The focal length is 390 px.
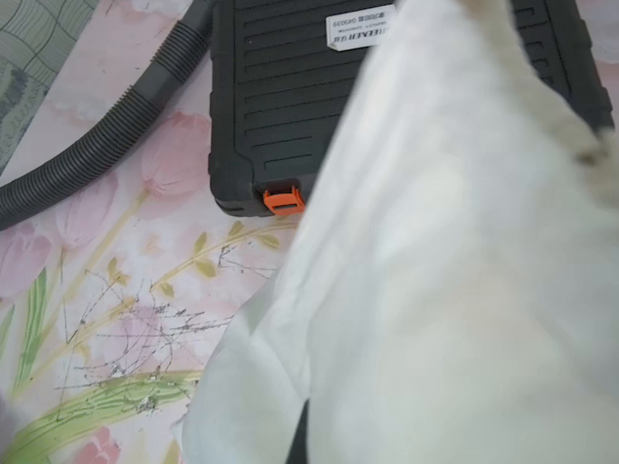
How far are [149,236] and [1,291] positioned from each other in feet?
0.688

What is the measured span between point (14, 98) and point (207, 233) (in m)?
0.395

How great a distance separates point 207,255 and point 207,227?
1.21 inches

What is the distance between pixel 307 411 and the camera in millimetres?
85

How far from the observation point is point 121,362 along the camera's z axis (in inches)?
18.13

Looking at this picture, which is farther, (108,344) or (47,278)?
(47,278)

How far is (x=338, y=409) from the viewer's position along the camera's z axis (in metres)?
0.082

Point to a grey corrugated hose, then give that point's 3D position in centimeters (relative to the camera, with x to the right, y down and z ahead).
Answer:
(92, 143), at (-26.0, -10.2, 47.6)

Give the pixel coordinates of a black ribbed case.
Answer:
(290, 81)

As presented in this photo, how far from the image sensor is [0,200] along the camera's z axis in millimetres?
494

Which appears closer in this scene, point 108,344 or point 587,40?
point 587,40

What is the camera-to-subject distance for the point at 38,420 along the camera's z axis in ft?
1.549

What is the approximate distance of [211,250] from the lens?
45.9 centimetres

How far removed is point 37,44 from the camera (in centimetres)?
58.9

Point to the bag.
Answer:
[499,277]

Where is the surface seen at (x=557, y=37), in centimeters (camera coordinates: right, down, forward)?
(22.1, -16.1, 32.6)

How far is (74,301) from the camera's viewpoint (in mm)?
491

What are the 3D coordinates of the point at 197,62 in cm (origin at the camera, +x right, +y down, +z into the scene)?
(-14.3, -20.6, 49.7)

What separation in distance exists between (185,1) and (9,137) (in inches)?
13.23

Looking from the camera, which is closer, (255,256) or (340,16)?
(340,16)
